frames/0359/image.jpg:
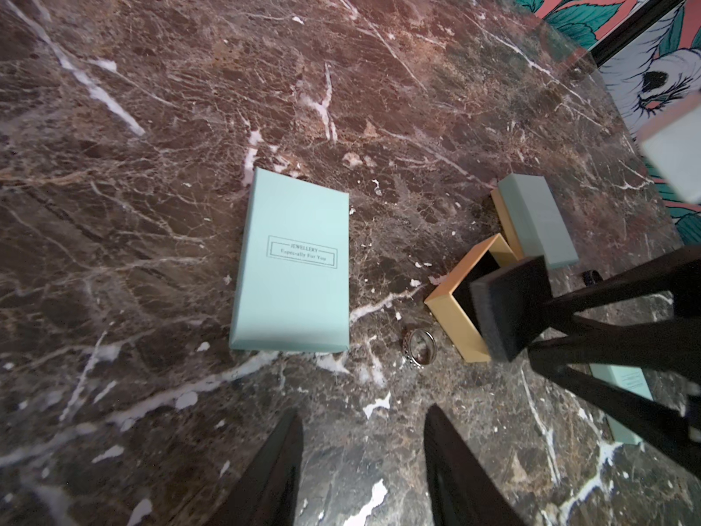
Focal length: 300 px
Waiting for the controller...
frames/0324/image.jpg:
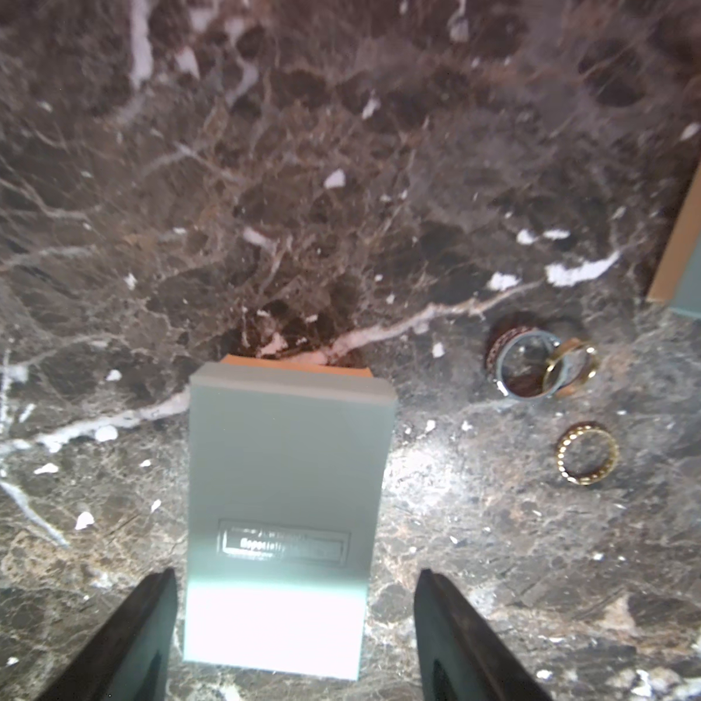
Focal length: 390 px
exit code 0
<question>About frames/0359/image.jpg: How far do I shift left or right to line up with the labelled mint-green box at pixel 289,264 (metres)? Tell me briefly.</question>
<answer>Something like 0.034 m to the left.</answer>
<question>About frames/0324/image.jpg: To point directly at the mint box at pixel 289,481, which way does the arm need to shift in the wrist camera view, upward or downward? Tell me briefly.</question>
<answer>Up in the wrist-cam view.</answer>
